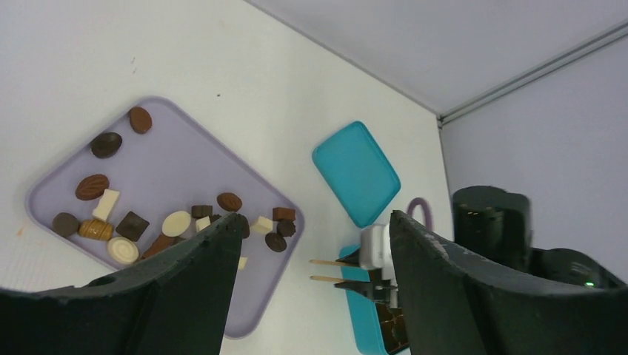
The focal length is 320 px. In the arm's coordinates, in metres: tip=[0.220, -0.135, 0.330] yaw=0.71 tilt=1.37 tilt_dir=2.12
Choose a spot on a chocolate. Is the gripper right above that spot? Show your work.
Chocolate: pixel (132, 227)
Where the gripper would land: (154, 283)
Gap right in the image ≈ -0.038 m
Gap up in the image ≈ 0.058 m
Image right, in the arm's axes = (cos(yaw), sin(yaw)) = (cos(0.71), sin(0.71)) = (0.758, 0.652)
Image up, in the arm's axes = (-sin(yaw), cos(yaw)) = (-0.652, 0.758)
Move = gap right · image right + gap up · image up = -0.038 · (0.758, 0.652) + 0.058 · (-0.652, 0.758) = (-0.067, 0.019) m
Target = tip + move = (0.220, -0.135) + (-0.067, 0.019) = (0.153, -0.116) m
Length of the move = √((-0.067)² + 0.019²) = 0.070 m
Lined up (within 0.02 m)? 0.070 ≥ 0.02, so no
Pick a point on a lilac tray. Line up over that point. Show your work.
Lilac tray: pixel (171, 169)
Where the gripper would land: (154, 283)
Gap right in the image ≈ -0.008 m (as if seen from straight overhead; perspective puts the point's pixel right of the landing spot)
Gap up in the image ≈ 0.148 m
Image right, in the arm's axes = (cos(yaw), sin(yaw)) = (cos(0.71), sin(0.71)) = (0.758, 0.652)
Image up, in the arm's axes = (-sin(yaw), cos(yaw)) = (-0.652, 0.758)
Move = gap right · image right + gap up · image up = -0.008 · (0.758, 0.652) + 0.148 · (-0.652, 0.758) = (-0.103, 0.107) m
Target = tip + move = (0.220, -0.135) + (-0.103, 0.107) = (0.117, -0.028) m
Length of the move = √((-0.103)² + 0.107²) = 0.149 m
Lined up before moving (within 0.02 m)? 0.149 ≥ 0.02, so no
